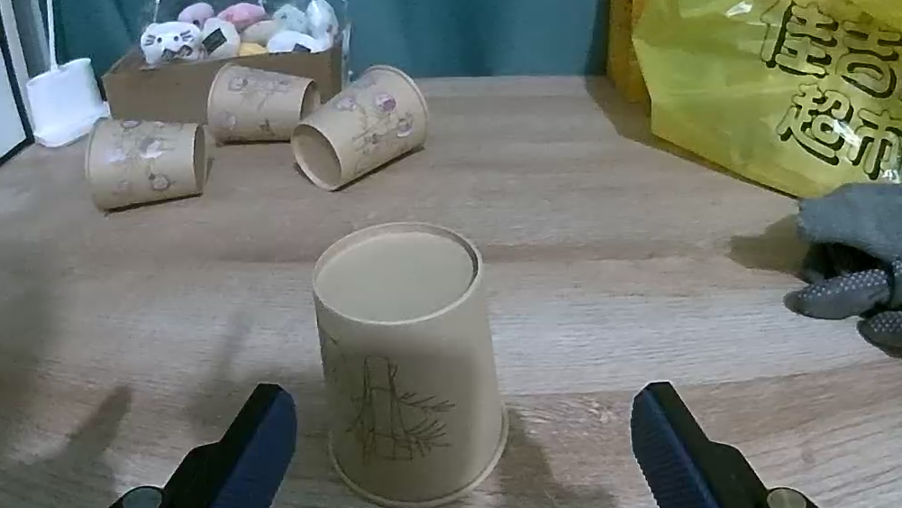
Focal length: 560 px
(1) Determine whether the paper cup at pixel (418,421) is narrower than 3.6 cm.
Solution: no
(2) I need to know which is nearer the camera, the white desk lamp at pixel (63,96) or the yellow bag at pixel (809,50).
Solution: yellow bag
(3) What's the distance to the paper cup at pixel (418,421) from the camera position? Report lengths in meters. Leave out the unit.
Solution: 0.167
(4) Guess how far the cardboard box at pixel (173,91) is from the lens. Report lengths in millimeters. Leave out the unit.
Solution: 484
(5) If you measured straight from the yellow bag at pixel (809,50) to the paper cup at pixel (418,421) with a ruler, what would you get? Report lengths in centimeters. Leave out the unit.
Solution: 37.3
